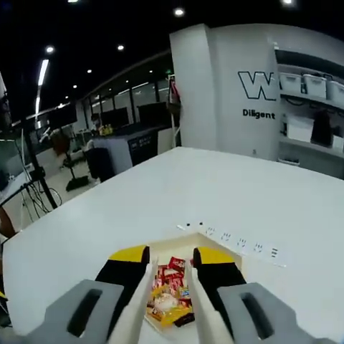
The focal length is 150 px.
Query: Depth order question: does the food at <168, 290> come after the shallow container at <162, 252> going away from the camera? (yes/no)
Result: no
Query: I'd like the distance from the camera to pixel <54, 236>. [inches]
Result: 13.5 inches
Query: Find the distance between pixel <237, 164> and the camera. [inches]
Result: 27.8 inches
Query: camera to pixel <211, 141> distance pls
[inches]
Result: 94.2 inches
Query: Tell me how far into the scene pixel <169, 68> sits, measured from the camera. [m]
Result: 2.955 meters
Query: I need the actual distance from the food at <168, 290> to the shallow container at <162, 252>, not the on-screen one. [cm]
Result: 10.1 centimeters
